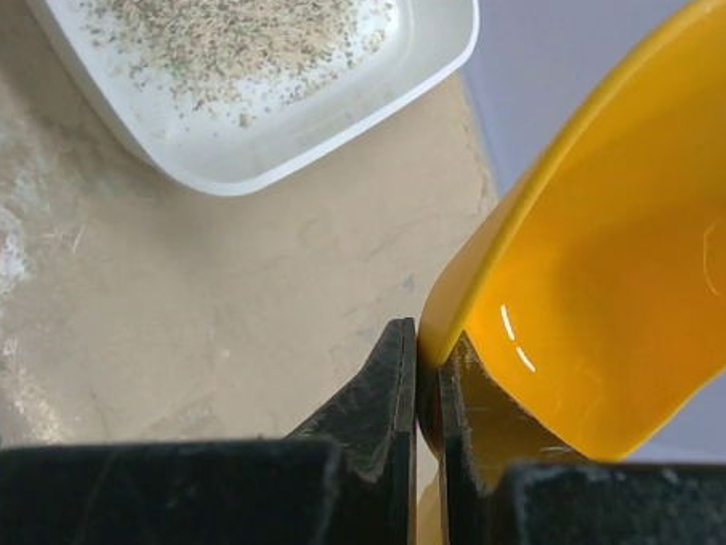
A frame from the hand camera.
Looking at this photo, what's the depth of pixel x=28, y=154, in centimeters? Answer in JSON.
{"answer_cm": 38.8}
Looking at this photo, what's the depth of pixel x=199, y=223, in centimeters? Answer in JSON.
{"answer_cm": 46.5}
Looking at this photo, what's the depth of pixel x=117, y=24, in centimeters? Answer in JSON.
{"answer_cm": 41.5}
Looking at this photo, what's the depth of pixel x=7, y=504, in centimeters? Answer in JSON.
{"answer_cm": 3.5}
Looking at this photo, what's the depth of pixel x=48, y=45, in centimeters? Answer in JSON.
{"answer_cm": 39.2}
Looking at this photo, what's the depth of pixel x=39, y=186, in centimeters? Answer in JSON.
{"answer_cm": 39.3}
